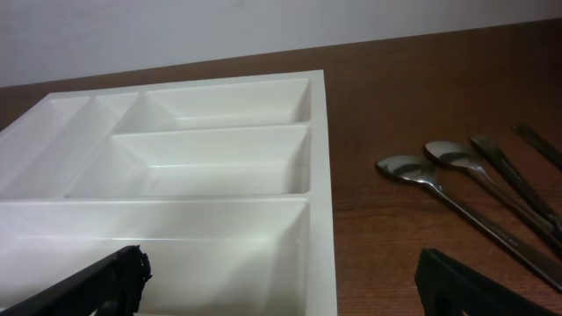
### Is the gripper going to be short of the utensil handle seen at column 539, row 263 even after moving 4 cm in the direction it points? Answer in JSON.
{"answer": true}

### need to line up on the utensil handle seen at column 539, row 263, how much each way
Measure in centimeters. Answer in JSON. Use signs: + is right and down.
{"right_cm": 20.2, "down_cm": 9.5}

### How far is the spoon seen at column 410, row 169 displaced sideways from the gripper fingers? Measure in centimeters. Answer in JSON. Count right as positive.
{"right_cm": 13.9}

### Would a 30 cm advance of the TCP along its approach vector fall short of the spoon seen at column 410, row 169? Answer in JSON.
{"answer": false}

